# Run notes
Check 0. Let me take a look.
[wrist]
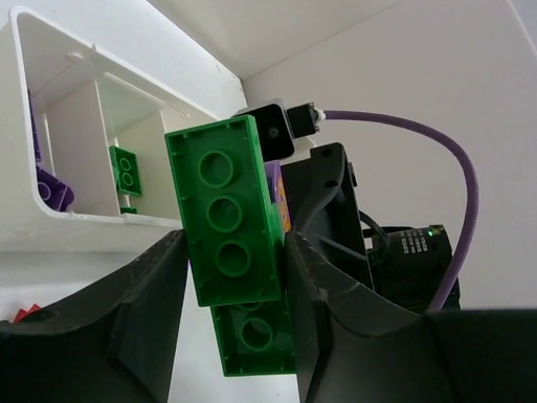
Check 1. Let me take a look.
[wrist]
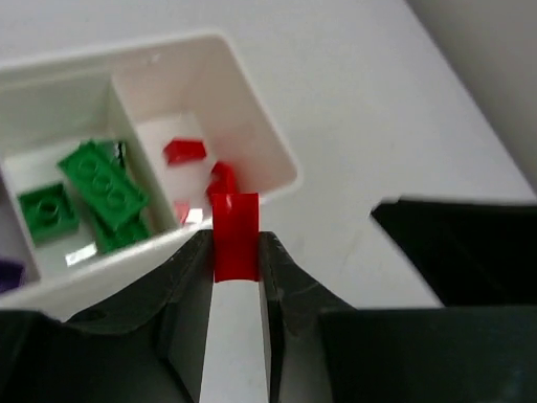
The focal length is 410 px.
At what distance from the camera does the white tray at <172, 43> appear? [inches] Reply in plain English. Its depth is about 11.4 in.
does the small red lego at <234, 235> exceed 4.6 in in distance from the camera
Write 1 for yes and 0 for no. 1
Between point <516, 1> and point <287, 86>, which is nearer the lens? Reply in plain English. Point <287, 86> is closer.
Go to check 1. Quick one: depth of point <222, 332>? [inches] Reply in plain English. Roughly 12.7 in.
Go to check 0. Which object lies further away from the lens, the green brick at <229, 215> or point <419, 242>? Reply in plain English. Point <419, 242> is further.
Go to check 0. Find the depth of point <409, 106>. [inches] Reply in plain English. About 32.1 in.
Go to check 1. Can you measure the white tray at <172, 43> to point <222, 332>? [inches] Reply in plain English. roughly 8.7 in
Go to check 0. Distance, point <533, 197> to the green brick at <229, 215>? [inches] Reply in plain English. The distance is about 29.2 in.
